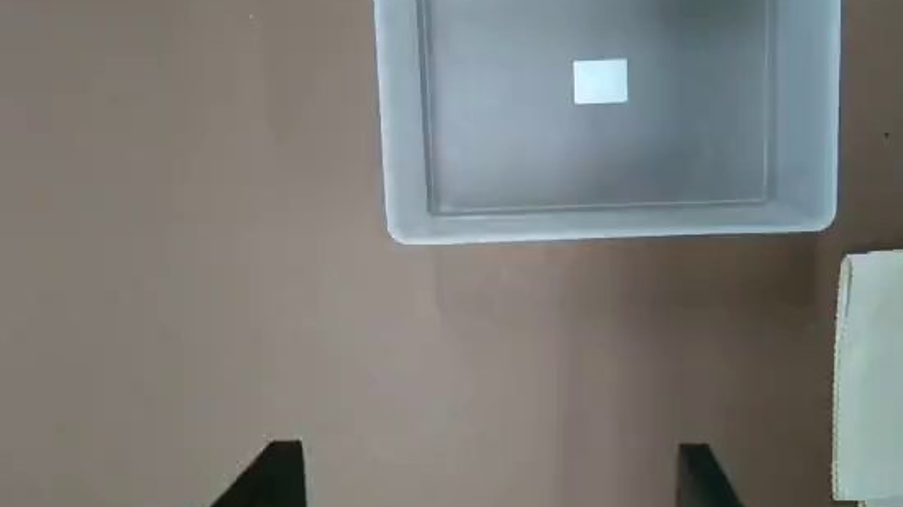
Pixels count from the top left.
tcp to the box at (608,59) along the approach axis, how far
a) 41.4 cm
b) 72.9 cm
a)
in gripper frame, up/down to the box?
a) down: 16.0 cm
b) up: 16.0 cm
b)
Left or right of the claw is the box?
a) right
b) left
a)
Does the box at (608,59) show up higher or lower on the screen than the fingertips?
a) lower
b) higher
b)
